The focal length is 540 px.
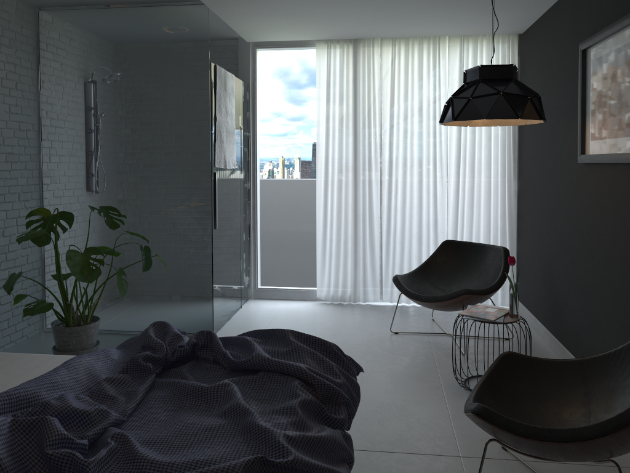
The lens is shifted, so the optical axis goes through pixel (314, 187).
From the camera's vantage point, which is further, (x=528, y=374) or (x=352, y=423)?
(x=352, y=423)

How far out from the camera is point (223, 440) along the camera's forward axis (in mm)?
1580

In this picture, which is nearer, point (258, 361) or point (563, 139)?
point (258, 361)

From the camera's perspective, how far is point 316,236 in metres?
5.19

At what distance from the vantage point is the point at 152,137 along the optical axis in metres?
4.18

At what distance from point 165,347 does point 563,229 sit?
109 inches

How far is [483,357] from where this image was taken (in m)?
3.46

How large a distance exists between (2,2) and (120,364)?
3.03m

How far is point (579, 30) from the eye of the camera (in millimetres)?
3396

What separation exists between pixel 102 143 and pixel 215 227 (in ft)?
3.59

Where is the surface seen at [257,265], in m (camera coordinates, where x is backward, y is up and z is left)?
(-5.36, -0.77, 0.57)

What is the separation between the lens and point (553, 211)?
3.91m

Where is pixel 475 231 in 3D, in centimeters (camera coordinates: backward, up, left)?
(-503, -40, -148)

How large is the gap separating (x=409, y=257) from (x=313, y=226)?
3.17ft

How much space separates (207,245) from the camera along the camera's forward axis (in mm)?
4167

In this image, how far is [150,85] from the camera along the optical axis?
4.17m

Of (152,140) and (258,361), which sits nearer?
(258,361)

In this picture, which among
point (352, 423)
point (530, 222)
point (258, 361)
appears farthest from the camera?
point (530, 222)

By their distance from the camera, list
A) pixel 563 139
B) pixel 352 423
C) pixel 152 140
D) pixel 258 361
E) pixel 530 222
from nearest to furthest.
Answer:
pixel 258 361 → pixel 352 423 → pixel 563 139 → pixel 152 140 → pixel 530 222

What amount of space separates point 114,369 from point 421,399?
5.78ft

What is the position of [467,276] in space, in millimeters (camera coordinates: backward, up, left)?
(-4384, -716, -1228)

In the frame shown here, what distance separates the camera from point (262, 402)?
1796 mm

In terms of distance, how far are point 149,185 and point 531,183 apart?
3.09 meters
